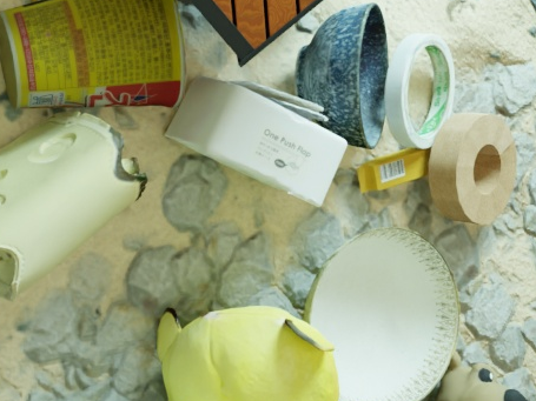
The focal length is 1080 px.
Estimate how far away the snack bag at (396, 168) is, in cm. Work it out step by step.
Opposite edges: (357, 180), (428, 158)
Physical size ≈ 6.2 cm
Apparent size = √((428 - 357)² + (180 - 158)²) = 74 px
Distance = focal length × physical size / apparent size = 1080 × 6.2 / 74 = 90.5 cm
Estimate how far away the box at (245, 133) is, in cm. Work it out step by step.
Opposite edges: (182, 95), (340, 165)
Physical size ≈ 12.7 cm
Apparent size = √((340 - 182)² + (165 - 95)²) = 173 px
Distance = focal length × physical size / apparent size = 1080 × 12.7 / 173 = 79.3 cm
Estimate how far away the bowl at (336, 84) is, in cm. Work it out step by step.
Opposite edges: (363, 3), (355, 146)
Physical size ≈ 11.1 cm
Apparent size = √((363 - 355)² + (146 - 3)²) = 143 px
Distance = focal length × physical size / apparent size = 1080 × 11.1 / 143 = 83.8 cm
